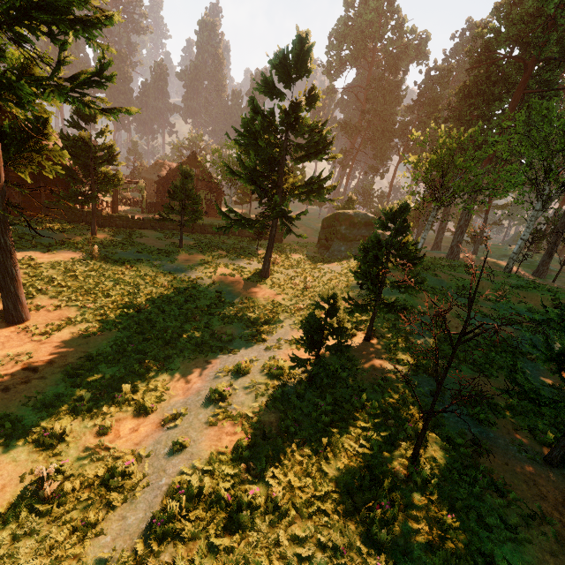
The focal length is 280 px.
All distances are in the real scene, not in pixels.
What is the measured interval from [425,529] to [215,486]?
172 inches

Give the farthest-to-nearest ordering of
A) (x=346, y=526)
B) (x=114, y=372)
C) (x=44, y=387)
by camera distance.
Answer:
(x=114, y=372), (x=44, y=387), (x=346, y=526)

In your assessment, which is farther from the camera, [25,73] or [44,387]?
[25,73]

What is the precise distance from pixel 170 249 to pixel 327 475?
1939 cm

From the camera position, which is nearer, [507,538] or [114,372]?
[507,538]

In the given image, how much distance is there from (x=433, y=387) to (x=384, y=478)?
15.4 ft

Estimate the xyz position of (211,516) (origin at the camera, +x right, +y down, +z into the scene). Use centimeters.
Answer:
(-140, 458, 555)

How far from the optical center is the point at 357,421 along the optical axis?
8.37 meters

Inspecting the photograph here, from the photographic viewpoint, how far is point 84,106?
8906 mm

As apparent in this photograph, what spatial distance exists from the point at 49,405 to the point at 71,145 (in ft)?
58.7

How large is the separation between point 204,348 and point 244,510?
755 cm

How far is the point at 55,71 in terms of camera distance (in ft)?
26.8

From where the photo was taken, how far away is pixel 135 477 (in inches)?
259

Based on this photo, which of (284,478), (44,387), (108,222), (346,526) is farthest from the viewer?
(108,222)

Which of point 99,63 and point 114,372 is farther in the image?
point 114,372

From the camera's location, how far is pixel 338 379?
10156 mm

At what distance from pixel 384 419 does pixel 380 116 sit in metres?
57.2

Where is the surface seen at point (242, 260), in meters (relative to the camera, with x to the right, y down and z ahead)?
(-3.25, -1.75, 22.86)

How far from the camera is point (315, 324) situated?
8.38 m

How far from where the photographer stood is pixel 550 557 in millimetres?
5500

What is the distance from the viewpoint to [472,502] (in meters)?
6.29

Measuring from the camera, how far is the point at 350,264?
23703mm

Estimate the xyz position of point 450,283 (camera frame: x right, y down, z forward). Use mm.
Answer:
(12260, 97, 20594)
